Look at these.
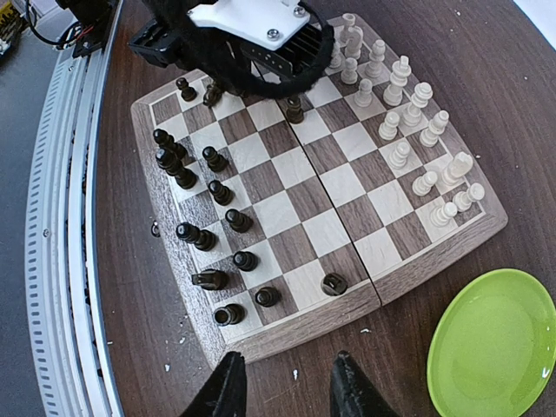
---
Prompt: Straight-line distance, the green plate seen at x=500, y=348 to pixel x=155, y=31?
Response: approx. 0.391 m

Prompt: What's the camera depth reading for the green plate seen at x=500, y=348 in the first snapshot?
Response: approx. 0.197 m

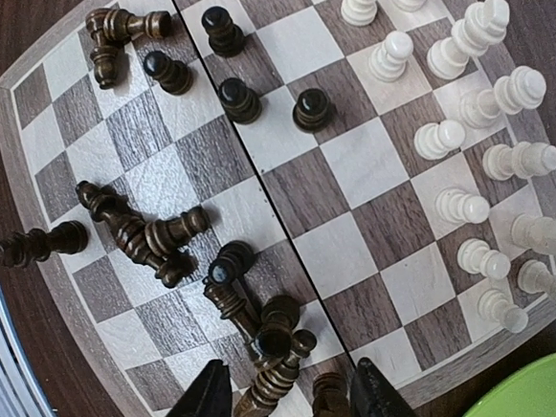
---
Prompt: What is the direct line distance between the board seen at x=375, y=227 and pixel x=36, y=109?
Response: approx. 0.195 m

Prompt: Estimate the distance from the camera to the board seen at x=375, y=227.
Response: approx. 0.136 m

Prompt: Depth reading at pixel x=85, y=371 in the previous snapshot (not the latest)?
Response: approx. 0.231 m

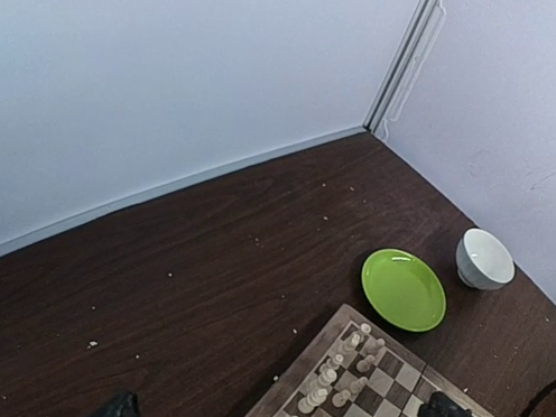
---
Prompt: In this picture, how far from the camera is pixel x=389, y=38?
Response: approx. 0.749 m

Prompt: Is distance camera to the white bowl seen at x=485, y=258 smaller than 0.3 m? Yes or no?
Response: no

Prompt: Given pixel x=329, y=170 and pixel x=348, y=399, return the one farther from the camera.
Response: pixel x=329, y=170

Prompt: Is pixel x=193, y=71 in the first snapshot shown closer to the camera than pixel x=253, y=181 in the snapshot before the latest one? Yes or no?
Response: no

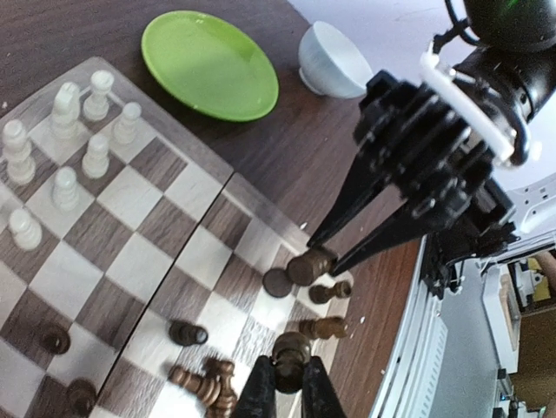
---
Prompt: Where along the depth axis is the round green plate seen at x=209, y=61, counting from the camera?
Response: approx. 0.260 m

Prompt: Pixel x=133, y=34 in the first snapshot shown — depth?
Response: approx. 0.367 m

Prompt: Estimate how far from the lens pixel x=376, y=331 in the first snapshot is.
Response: approx. 0.223 m

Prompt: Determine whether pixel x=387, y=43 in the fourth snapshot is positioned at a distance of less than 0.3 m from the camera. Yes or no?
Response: no

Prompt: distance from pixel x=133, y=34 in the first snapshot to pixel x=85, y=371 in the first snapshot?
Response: approx. 0.466 m

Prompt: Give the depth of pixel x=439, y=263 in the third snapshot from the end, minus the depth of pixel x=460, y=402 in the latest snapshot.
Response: -0.244 m

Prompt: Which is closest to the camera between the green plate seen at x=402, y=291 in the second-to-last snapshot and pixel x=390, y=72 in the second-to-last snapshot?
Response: the green plate seen at x=402, y=291 in the second-to-last snapshot

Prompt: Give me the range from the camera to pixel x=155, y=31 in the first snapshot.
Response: approx. 0.177 m

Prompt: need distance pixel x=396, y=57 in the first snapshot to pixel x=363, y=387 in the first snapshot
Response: approx. 0.307 m

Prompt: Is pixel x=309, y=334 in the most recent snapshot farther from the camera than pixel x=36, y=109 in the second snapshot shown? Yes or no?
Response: yes

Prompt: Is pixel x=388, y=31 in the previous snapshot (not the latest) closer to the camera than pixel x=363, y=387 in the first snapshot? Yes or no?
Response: no

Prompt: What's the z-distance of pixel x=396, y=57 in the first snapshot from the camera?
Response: approx. 0.272 m

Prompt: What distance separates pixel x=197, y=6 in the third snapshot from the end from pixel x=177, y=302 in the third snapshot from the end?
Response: approx. 0.144 m

